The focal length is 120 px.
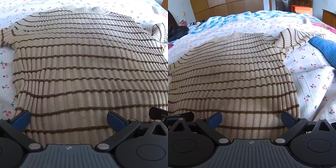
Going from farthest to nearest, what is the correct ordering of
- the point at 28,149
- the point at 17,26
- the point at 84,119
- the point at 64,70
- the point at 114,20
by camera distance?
the point at 114,20, the point at 17,26, the point at 64,70, the point at 84,119, the point at 28,149

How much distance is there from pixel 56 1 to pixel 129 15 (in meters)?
0.306

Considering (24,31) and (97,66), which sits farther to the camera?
(24,31)

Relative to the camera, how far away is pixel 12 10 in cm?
33.0

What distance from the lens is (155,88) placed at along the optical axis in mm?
193

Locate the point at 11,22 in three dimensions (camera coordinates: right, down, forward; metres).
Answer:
(-0.224, -0.198, 0.281)

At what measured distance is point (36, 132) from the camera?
0.132 meters

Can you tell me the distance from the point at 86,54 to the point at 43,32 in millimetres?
121

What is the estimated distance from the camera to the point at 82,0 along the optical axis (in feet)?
1.381

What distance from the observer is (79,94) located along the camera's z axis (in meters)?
0.168

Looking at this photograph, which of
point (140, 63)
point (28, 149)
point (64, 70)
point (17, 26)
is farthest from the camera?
point (17, 26)

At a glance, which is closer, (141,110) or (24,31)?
(141,110)

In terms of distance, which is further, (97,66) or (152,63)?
(152,63)

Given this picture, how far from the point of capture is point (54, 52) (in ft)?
0.686

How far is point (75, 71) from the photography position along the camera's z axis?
19.3 centimetres

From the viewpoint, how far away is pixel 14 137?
60mm

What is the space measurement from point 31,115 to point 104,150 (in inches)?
4.67

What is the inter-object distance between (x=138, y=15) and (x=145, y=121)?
0.441 meters

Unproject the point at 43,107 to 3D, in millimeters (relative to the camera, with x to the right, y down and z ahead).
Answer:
(-55, 32, 151)

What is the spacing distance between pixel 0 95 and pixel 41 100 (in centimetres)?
6.8

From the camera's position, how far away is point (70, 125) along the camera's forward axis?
0.143 m

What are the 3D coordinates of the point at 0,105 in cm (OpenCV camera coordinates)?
(-12.4, 3.4, 14.2)

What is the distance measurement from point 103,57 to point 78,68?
0.188 ft
